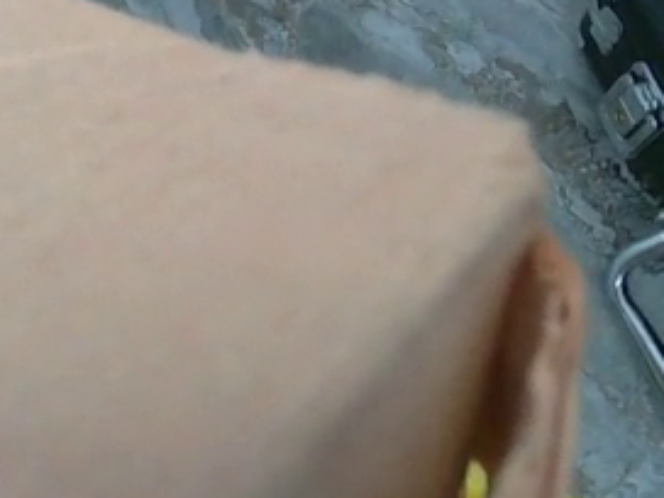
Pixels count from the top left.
- the spot at pixel [506, 84] range from camera: 407 millimeters
- the spot at pixel [433, 72] camera range: 406 millimeters
- the spot at pixel [628, 416] / the spot at pixel [506, 84] distance: 142 millimeters
